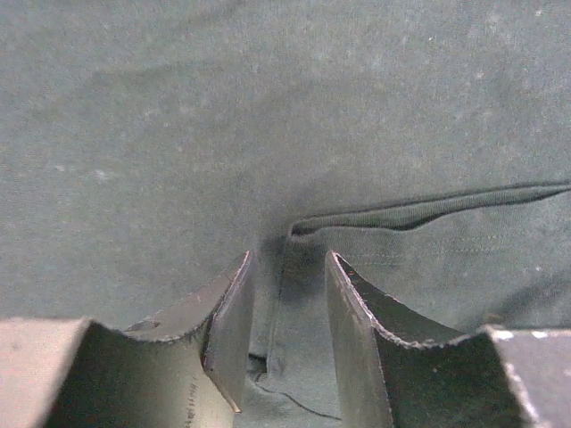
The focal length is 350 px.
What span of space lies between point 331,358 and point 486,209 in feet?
0.35

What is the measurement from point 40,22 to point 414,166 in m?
0.16

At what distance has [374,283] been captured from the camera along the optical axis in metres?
0.17

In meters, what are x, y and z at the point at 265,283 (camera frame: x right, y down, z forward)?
(-0.013, 0.031, 0.172)

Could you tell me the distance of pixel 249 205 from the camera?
0.525ft

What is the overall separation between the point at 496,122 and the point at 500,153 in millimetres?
14

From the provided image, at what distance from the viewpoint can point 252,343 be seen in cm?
18.3

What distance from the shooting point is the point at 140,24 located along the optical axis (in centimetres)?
13.7

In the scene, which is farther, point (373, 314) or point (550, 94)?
point (550, 94)

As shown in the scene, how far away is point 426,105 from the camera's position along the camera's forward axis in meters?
0.15

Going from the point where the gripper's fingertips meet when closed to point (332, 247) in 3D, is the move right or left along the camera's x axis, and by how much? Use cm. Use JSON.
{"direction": "right", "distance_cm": 2.0}

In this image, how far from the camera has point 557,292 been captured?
175 mm

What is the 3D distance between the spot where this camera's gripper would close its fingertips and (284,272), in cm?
2.2

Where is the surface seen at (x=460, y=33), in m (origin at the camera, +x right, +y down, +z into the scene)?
(0.067, -0.074, 0.138)

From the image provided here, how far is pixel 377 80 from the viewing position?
144mm

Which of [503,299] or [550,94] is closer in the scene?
[550,94]

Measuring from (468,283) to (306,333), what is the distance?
8.5 centimetres

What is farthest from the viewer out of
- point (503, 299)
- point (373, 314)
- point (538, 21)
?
point (503, 299)

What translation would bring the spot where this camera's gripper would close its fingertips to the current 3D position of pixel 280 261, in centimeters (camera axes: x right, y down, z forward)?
(-0.4, 0.2, 1.9)

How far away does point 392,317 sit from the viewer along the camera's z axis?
3.13 inches

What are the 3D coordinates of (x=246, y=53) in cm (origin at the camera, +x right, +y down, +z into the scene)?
(-1.9, -6.7, 14.0)

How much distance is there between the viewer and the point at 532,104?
0.15 metres

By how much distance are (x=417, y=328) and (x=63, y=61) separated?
162 mm

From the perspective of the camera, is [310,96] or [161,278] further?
[161,278]

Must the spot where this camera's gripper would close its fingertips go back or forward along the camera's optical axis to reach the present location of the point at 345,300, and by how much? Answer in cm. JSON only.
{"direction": "back", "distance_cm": 5.6}

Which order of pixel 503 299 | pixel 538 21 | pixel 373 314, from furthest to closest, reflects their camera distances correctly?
pixel 503 299 > pixel 538 21 > pixel 373 314

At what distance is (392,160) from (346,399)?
0.330ft
